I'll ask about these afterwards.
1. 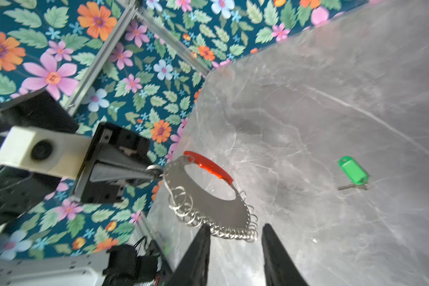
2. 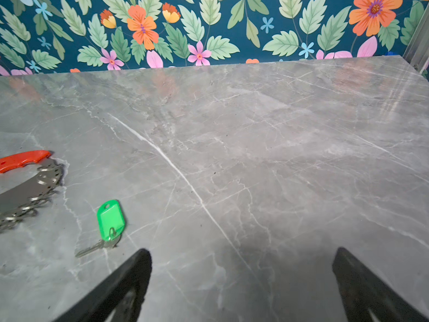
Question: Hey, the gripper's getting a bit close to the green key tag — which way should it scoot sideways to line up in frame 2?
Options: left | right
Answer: left

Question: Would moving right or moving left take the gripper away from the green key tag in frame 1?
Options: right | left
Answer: left

